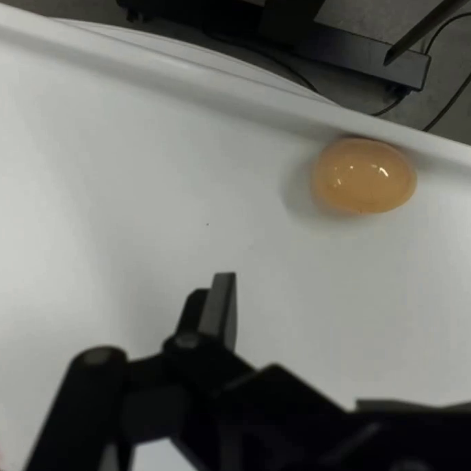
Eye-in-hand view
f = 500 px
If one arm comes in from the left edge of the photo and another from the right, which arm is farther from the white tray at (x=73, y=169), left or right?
Right
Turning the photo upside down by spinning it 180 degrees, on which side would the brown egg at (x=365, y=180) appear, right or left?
Left
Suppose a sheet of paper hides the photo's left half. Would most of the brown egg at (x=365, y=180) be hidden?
No
